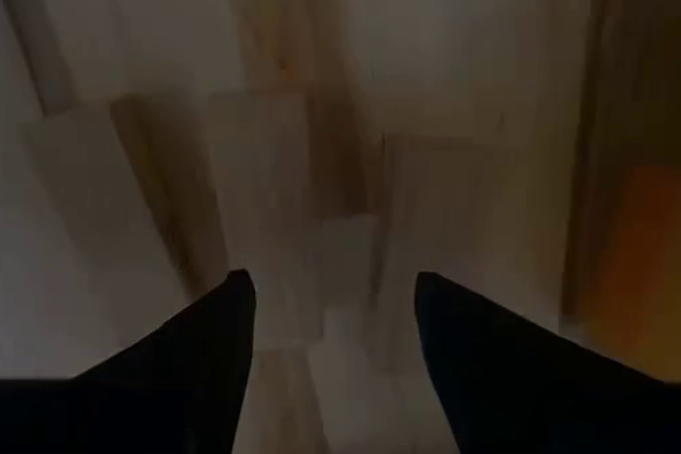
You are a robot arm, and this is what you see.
* **the wooden block at (255, 132) real width:** 2.7 centimetres.
* **the wooden block at (255, 132) distance from lens:** 11.6 centimetres.
